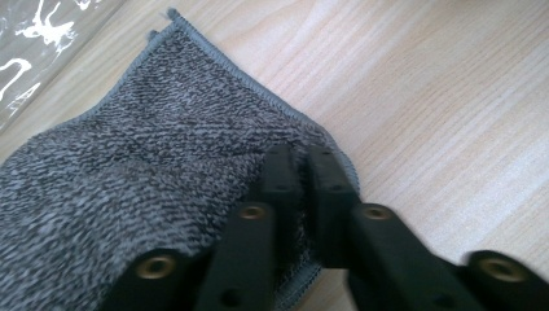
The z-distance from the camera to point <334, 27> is 14.1 cm.
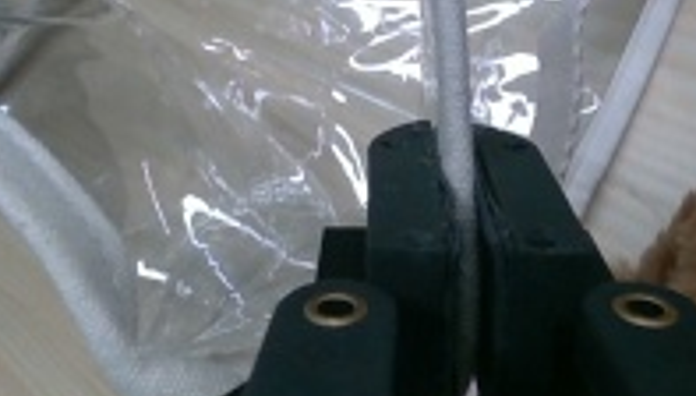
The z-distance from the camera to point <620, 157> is 24.6 cm.
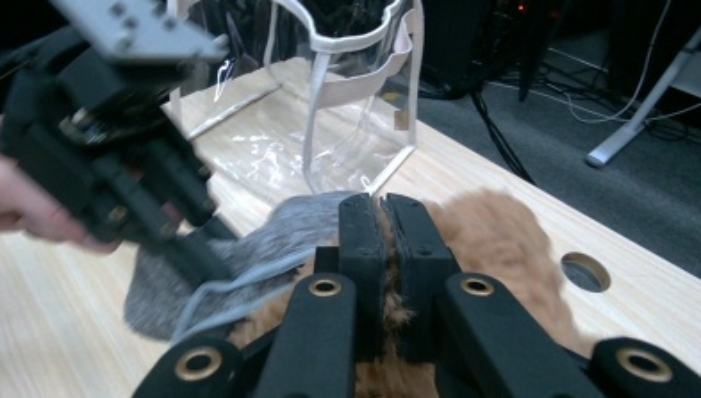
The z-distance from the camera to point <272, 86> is 60.5 cm.
